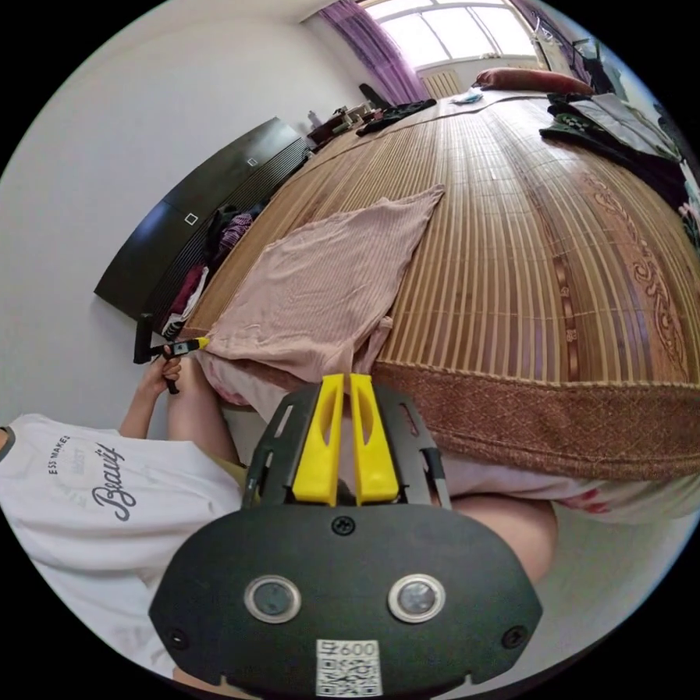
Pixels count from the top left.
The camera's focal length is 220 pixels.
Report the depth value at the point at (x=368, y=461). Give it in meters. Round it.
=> 0.07 m.
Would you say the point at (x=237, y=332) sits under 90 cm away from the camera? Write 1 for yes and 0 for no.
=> 1
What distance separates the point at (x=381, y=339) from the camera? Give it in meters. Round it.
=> 0.26 m.
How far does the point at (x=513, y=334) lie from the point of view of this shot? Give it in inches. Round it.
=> 7 in.
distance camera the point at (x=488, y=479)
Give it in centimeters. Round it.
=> 14 cm.
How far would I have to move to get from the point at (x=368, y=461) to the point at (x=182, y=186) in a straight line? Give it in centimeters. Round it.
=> 212 cm.
